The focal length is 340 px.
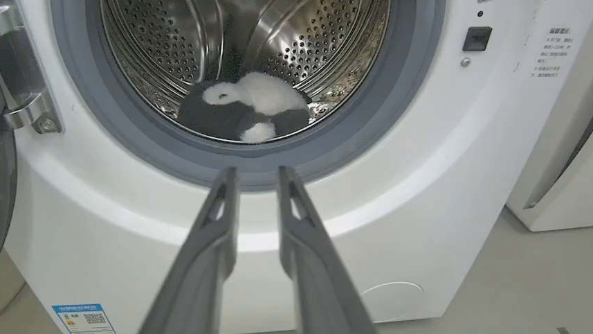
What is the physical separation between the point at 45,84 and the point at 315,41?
1.604 feet

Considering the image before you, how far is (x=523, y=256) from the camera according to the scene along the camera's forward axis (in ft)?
2.456

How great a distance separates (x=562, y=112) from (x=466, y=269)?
1.307 ft

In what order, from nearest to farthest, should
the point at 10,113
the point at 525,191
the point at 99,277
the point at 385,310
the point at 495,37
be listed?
the point at 10,113
the point at 495,37
the point at 99,277
the point at 385,310
the point at 525,191

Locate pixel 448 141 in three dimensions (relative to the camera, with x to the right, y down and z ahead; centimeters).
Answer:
(16.6, -2.8, 38.8)

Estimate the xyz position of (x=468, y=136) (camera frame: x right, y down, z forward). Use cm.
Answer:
(18.2, -3.2, 37.6)

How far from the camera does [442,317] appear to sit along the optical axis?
62.4 cm

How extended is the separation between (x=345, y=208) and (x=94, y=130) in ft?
0.977

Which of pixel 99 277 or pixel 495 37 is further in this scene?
pixel 99 277

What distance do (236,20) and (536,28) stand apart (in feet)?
1.540

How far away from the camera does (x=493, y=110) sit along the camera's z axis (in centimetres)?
35.5

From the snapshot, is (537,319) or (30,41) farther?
(537,319)

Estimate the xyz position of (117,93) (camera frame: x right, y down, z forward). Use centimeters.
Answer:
(-18.1, -7.4, 32.5)

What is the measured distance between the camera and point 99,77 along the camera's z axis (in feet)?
0.959

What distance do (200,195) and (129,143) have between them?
0.098m

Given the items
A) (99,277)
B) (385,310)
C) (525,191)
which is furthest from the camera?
(525,191)

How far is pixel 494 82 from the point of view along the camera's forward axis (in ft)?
1.144

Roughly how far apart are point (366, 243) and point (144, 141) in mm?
295

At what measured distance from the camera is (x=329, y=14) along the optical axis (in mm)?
637

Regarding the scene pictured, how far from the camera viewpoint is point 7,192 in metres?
0.270

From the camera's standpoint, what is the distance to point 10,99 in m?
0.278

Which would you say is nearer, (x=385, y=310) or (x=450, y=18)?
(x=450, y=18)

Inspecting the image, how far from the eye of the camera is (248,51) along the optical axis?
647mm
